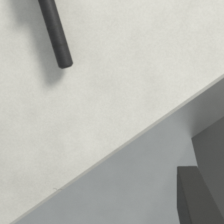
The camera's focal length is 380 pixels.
[request] Nearer to camera: point column 220, row 97, or point column 74, row 46?
A: point column 220, row 97 B: point column 74, row 46
[reply] B
[request] How far does the camera sit from the plug at pixel column 54, row 27?
A: 0.151 metres B: 0.039 metres C: 0.020 metres D: 0.077 metres
[reply] A
[request] Checking: how far is point column 61, row 130 from my camera right now?
A: 0.173 metres B: 0.082 metres C: 0.039 metres
[reply] A
[request] Need depth of point column 131, row 195 from the camera.
A: 1.074 metres B: 1.855 metres C: 5.533 metres D: 3.204 metres
[reply] A
